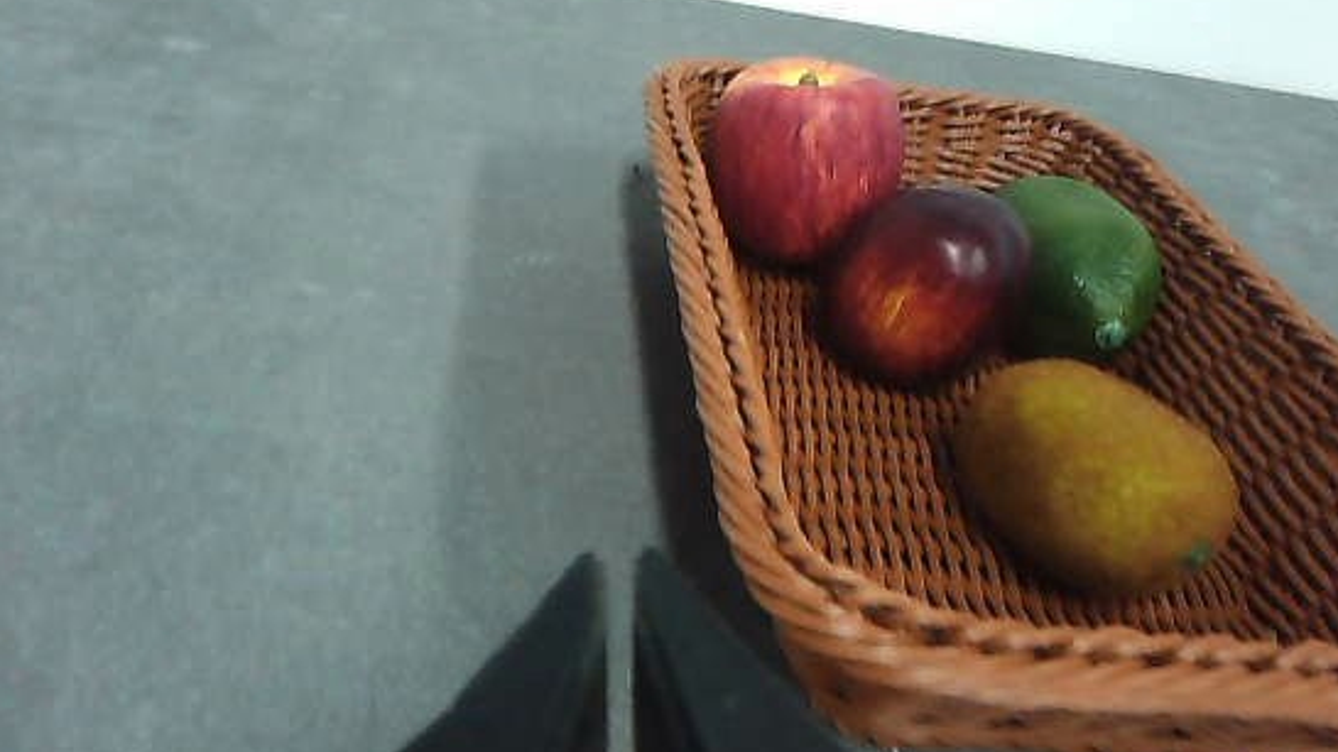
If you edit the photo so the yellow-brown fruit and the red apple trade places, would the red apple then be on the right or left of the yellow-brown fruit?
right
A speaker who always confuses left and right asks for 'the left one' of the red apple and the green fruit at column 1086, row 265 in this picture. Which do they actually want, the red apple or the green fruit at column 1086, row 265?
the green fruit
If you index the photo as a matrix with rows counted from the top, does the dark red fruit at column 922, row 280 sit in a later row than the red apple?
yes
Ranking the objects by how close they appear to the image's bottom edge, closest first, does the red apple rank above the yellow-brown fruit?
no
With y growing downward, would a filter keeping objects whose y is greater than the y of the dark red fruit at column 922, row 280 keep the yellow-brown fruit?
yes
